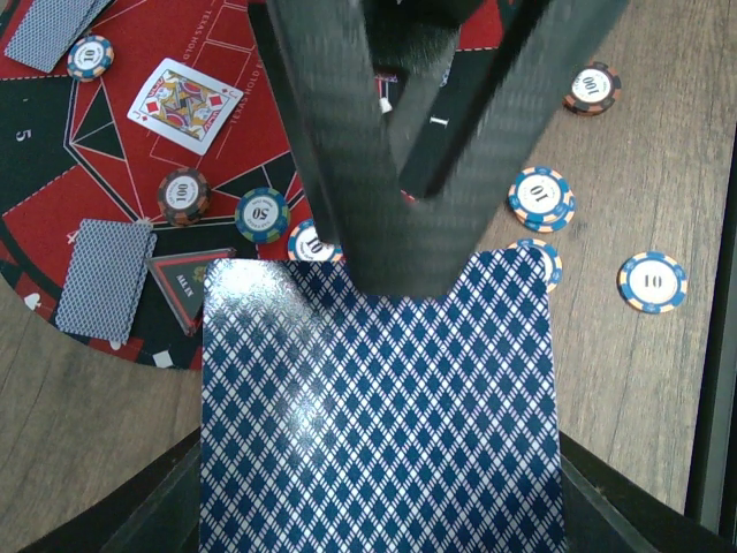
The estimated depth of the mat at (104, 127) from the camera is 37.5cm.
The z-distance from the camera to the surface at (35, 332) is 34.7cm.
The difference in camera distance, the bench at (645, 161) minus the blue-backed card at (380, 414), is 23.0cm.
